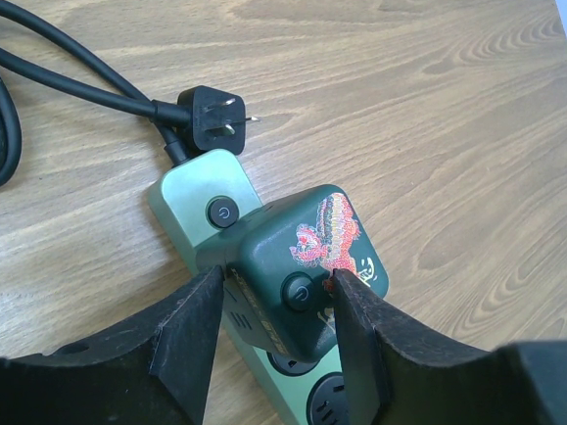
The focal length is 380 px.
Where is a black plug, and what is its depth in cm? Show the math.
Position in the image: (217, 120)
Edge pixels: (216, 148), (218, 90)
Size in the image = √((218 − 216)² + (148 − 90)²) = 58 px
True size ≈ 3.0 cm
Depth = focal length × true size / size in the image = 380 × 3.0 / 58 = 19.7 cm
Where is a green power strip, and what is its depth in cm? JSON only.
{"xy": [181, 196], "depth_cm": 18.6}
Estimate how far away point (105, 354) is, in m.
0.069
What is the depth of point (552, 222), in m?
0.406
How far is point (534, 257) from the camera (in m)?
0.382
